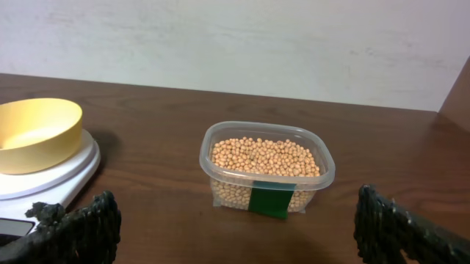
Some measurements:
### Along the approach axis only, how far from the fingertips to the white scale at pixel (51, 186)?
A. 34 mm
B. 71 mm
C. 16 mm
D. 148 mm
D

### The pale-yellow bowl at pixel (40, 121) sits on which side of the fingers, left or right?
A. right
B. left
B

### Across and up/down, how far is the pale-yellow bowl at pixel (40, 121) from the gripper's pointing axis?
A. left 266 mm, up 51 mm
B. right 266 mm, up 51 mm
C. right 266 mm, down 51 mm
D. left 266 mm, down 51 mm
D

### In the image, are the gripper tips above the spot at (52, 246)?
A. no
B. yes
B

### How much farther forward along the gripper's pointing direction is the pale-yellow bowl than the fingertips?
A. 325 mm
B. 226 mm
B

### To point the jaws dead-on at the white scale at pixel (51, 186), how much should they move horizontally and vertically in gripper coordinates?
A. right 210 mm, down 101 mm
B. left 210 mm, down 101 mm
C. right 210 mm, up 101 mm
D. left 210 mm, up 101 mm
B

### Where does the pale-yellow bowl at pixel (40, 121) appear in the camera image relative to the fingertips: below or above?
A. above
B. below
A

